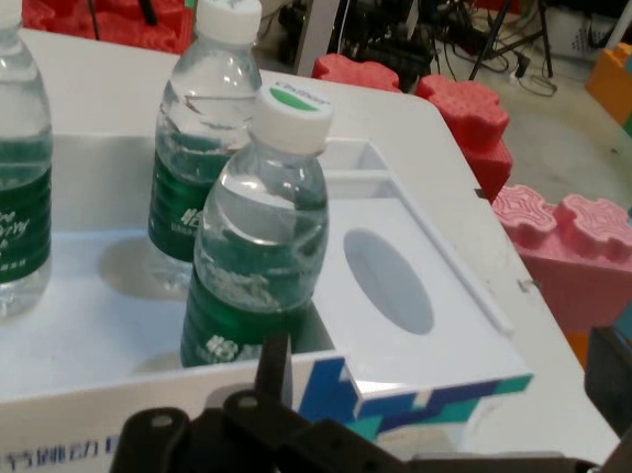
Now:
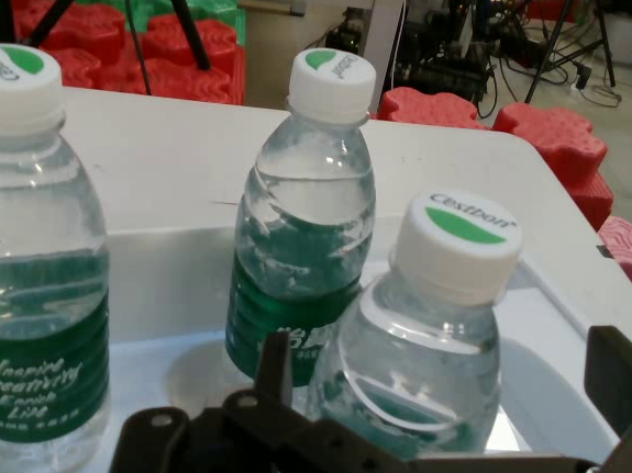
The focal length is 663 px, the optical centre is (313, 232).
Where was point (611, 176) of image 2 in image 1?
[538, 159]
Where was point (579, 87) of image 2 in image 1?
[518, 75]
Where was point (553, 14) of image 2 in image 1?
[497, 5]
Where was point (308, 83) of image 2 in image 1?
[209, 11]
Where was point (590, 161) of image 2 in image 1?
[493, 129]
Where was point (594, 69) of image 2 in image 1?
[533, 60]
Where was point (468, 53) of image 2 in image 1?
[414, 35]
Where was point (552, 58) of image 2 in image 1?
[494, 47]
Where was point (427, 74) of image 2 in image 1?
[373, 53]
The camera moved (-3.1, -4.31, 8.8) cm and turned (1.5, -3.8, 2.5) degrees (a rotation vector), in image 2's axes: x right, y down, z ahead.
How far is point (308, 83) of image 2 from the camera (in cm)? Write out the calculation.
Match in image 1: (209, 11)
Lens distortion: small
Without the rotation = (209, 11) rotated by (-1.5, 3.8, -2.5) degrees = (245, 36)
Parallax in x = 245 - 308 = -63 px
Pixels from centre = 245 - 313 = -68 px
Depth = (focal length × move right - pixels from centre × move ahead) / parallax = (663 × (-3.1) - (-68) × 8.8) / (-63) = (-2055.3 - (-598.4)) / (-63) = -1456.9 / (-63) = 23.1 cm
